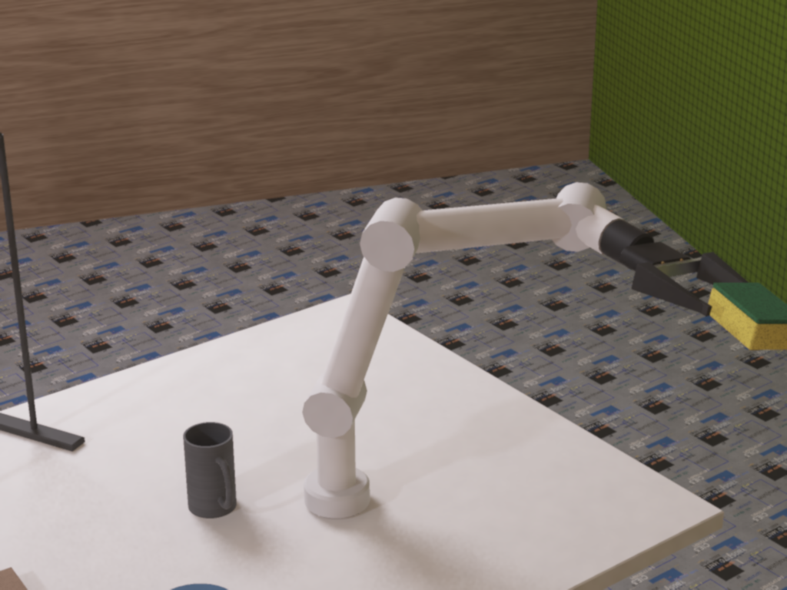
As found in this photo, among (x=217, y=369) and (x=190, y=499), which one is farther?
(x=217, y=369)

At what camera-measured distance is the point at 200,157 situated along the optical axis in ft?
17.795

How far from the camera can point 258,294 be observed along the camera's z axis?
4882mm

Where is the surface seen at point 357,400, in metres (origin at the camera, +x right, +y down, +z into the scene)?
(-0.047, 0.139, 2.084)

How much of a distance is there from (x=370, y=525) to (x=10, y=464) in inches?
21.16

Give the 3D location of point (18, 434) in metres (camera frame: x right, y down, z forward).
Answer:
(-0.550, 0.205, 2.323)

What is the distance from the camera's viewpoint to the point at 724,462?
4.010 meters

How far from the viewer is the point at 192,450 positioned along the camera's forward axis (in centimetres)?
209.3

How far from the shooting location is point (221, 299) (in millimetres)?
4849

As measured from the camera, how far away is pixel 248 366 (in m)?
2.517

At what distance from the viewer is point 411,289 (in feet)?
16.122

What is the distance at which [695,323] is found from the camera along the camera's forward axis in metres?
4.700

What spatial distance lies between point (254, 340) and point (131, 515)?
1.713ft

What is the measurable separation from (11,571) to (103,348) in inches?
102.64

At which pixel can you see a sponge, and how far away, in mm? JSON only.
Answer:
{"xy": [750, 314], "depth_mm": 1830}

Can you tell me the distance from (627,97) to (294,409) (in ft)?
11.075

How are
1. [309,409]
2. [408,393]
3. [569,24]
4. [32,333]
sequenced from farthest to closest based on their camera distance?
1. [569,24]
2. [32,333]
3. [408,393]
4. [309,409]

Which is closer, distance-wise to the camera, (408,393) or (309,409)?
(309,409)
